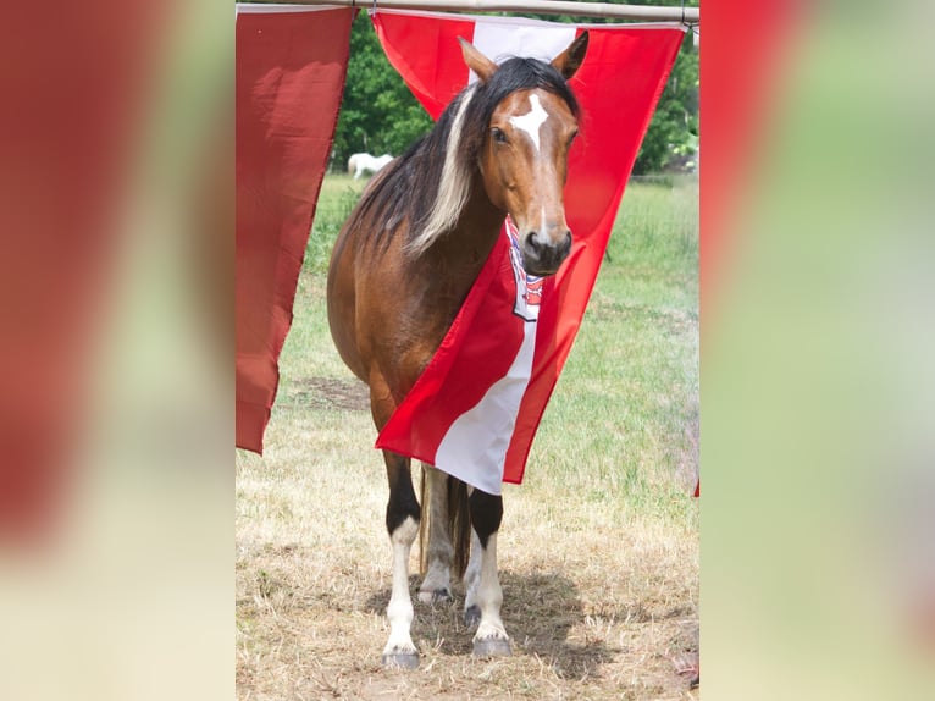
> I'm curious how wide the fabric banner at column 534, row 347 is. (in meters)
0.78 meters.
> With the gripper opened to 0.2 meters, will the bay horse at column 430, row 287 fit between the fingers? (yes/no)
No.
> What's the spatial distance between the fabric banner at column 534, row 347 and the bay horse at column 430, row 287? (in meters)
0.33 meters.
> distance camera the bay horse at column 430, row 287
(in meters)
4.33 meters.
